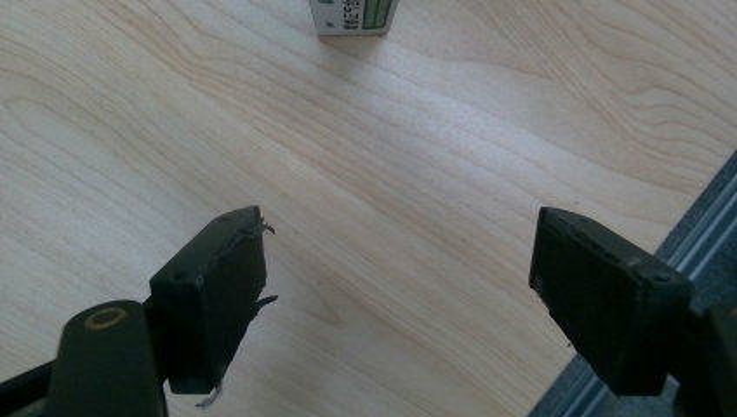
Which sits further from the lens, point (185, 372) or point (710, 158)?
1. point (710, 158) 2. point (185, 372)
1
depth of point (360, 219)
1. 300 millimetres 2. 80 millimetres 3. 580 millimetres 4. 155 millimetres
4
Please identify which of point (508, 343) and point (584, 343) is nearest the camera.
1. point (584, 343) 2. point (508, 343)
1
Give the depth of point (127, 322) relative to the camera.
1. 29 millimetres 2. 61 millimetres 3. 6 millimetres 4. 14 millimetres
2
